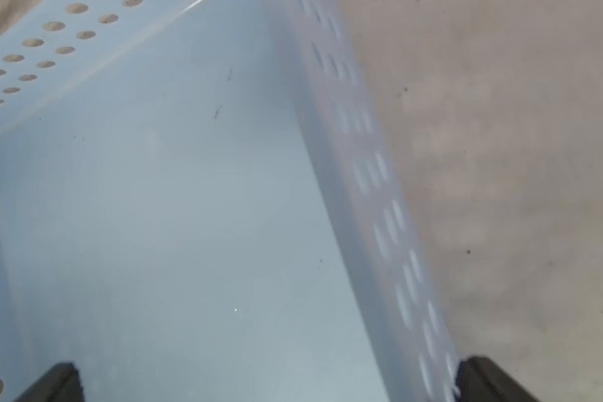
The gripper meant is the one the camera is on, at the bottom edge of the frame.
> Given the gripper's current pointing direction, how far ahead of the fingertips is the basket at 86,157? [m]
0.126 metres
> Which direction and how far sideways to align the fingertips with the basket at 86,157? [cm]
Left 9.5 centimetres
